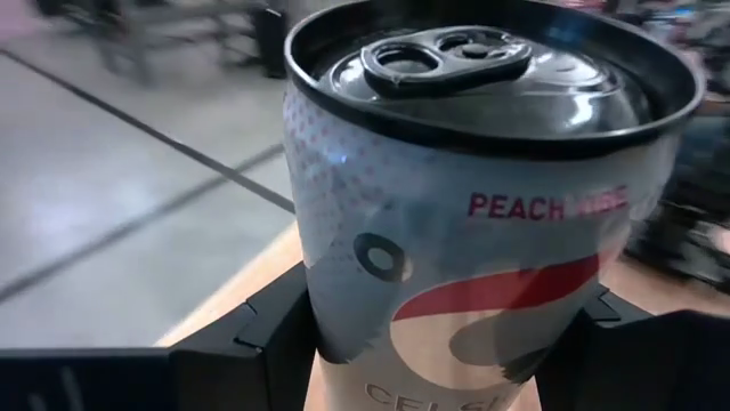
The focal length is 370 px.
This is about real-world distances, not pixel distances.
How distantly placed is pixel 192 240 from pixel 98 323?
46.6 centimetres

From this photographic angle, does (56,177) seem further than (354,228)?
Yes

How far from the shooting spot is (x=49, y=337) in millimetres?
1229

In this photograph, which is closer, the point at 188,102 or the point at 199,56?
the point at 188,102

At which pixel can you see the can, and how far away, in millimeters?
(479,217), 47 millimeters

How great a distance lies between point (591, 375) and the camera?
0.061 meters

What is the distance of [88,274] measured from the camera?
1439 mm

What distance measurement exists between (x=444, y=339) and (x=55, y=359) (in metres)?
0.051

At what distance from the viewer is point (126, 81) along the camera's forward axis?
2851 millimetres

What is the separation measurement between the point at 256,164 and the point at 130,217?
69.2 centimetres

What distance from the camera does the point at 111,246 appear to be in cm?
156.5

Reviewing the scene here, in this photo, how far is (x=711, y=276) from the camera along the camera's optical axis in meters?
0.489

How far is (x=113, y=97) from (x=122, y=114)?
301 millimetres

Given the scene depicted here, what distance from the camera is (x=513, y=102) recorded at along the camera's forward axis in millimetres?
57

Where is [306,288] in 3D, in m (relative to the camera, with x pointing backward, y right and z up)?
(-0.083, -0.014, -0.018)

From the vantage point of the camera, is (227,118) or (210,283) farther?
(227,118)

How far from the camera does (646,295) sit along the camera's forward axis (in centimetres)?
48.2

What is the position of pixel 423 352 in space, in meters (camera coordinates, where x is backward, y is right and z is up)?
(-0.065, 0.010, -0.025)
